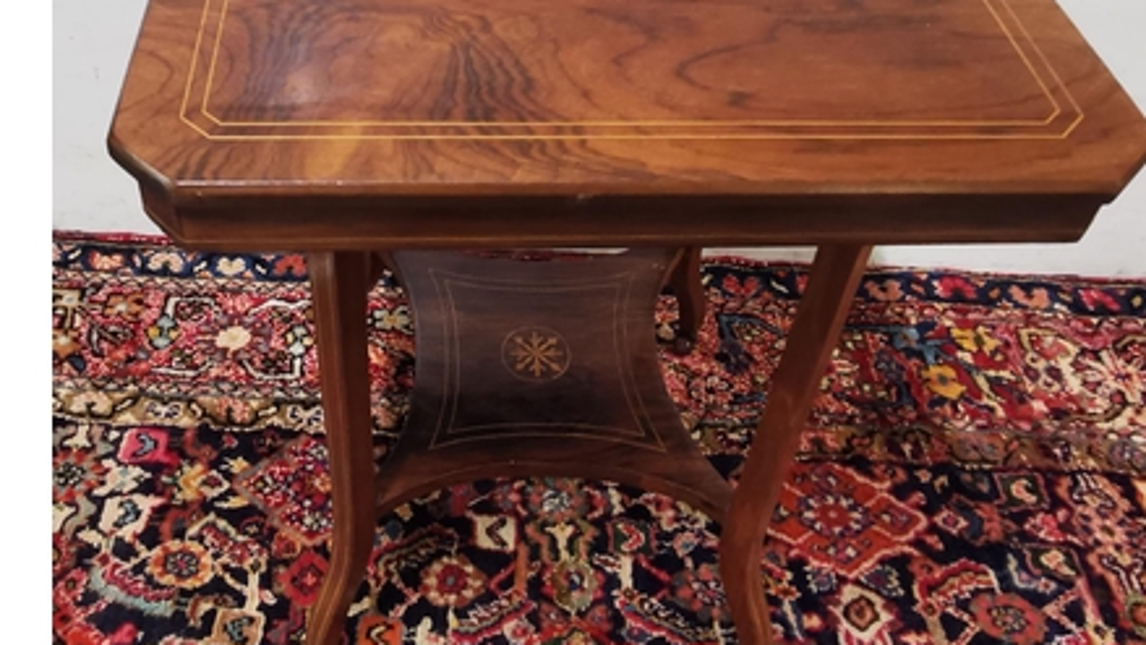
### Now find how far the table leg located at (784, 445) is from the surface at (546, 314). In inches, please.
14.9 inches

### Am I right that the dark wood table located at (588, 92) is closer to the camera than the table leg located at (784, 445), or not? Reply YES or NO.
YES

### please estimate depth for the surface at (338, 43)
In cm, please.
103.4 centimeters

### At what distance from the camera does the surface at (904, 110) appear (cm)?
102.2 centimeters

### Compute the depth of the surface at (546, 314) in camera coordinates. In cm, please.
157.0 centimeters

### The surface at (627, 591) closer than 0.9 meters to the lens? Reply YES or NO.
NO

